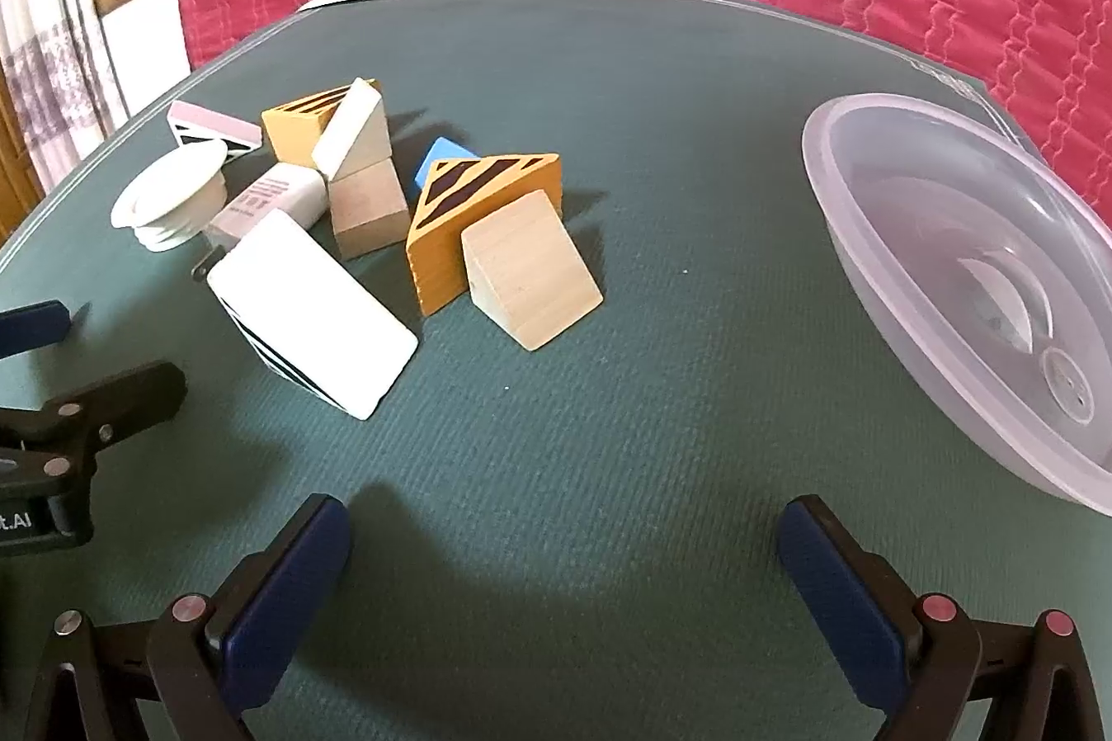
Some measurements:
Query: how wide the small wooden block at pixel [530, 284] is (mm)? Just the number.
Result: 33
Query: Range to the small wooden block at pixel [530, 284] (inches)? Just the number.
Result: 5.6
